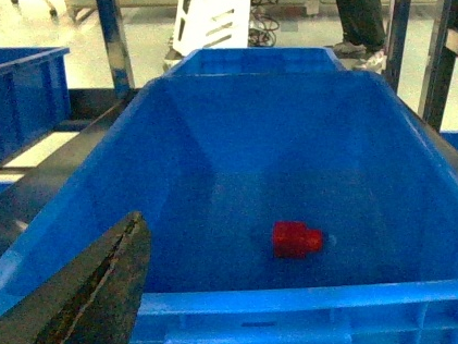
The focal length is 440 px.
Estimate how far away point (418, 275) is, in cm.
42.0
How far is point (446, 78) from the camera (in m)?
1.007
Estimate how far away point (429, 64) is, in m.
1.027
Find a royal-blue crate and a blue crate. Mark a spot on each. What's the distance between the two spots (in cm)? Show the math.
Royal-blue crate: at (406, 294), depth ~ 24.1 cm
Blue crate: at (283, 60), depth ~ 105.4 cm
Offset in the image plane ~ 27.9 cm
Depth offset = 105.4 - 24.1 = 81.3 cm
Total distance = sqrt(offset in the image plane**2 + depth offset**2) = sqrt(27.9**2 + 81.3**2) = 86.0 cm
